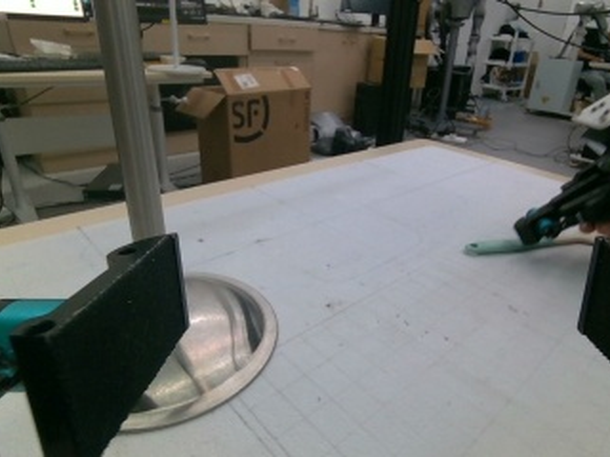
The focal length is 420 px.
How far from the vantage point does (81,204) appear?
2.033 m

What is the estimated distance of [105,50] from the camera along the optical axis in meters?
0.206

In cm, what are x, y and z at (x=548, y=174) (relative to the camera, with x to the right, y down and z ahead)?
(40.9, -9.2, 66.0)

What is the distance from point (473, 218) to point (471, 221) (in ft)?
0.049

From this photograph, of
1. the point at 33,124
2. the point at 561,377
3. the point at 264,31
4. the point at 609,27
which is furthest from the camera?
the point at 609,27

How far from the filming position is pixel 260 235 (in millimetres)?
426

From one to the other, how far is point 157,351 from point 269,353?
19.6cm

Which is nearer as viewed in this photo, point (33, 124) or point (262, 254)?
point (262, 254)

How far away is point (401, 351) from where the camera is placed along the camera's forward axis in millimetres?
275

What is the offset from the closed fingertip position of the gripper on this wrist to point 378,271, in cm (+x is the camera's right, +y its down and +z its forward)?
(4.7, 3.1, 25.6)

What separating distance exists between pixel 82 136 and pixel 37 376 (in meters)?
2.112

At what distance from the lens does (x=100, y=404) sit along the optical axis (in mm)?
64

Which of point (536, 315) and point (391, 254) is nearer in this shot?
point (536, 315)

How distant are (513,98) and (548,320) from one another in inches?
199.17

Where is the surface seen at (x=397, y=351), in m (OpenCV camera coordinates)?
(0.063, 0.083, 0.275)

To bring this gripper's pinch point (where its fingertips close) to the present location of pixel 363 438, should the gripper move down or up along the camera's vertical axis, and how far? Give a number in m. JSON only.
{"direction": "down", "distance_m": 0.104}

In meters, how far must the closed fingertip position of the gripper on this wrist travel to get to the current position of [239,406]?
0.163

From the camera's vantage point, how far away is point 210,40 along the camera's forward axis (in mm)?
2678

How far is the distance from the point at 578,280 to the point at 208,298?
328 millimetres

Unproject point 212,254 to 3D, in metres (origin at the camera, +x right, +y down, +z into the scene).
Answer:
(-0.084, 0.024, 0.389)

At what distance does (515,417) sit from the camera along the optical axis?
226 mm

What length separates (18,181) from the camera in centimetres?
177.2

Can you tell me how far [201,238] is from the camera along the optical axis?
41.4 cm

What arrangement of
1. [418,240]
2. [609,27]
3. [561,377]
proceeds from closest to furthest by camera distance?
[561,377]
[418,240]
[609,27]

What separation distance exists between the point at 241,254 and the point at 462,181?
38.0 centimetres

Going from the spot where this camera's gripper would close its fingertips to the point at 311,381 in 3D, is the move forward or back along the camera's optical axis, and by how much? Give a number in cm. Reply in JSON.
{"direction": "forward", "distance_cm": 13.9}

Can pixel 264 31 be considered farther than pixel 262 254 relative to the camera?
Yes
